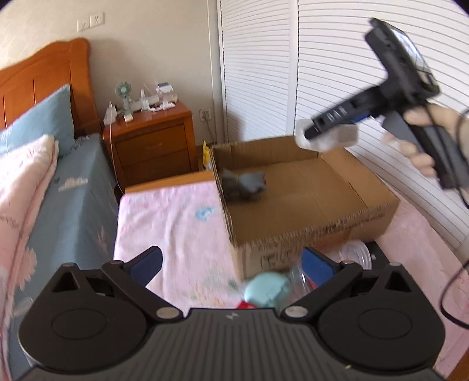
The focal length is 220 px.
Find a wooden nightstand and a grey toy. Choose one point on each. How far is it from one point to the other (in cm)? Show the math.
Wooden nightstand: pixel (152, 147), depth ~ 106.4 cm
Grey toy: pixel (246, 185), depth ~ 33.7 cm
Difference across the image ~ 50.0 cm
Depth difference = 106.4 - 33.7 = 72.7 cm
Straight-line distance = sqrt(difference across the image**2 + depth difference**2) = sqrt(50.0**2 + 72.7**2) = 88.2 cm
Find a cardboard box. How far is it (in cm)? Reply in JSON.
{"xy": [321, 201], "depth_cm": 35.0}
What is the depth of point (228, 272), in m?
0.280
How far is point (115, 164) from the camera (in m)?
1.014
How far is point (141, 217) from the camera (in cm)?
36.7
